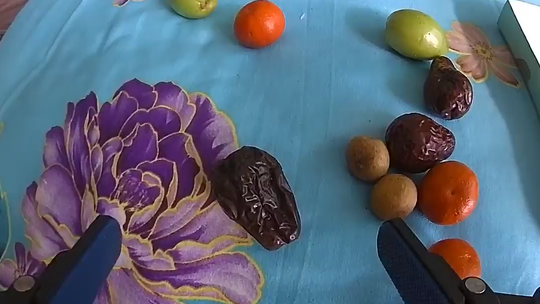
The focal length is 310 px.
- In a mirror-image copy of the picture, is the small green fruit at <415, 35> farther left than the wrinkled dark date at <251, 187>?
- yes
- A person stands opposite the camera, facing it. Is 'reach left from the wrinkled dark date' the right advice for getting the small green fruit at <415, 35>?
- yes
- Gust hitting the blue flowered cloth at <106, 103> on its outward-facing side: would it move right or left in the photo?
- right
- Would the centre of the photo get closer to the small orange fruit at <460, 255> if the small orange fruit at <460, 255> were nudged slightly leftward?
- yes
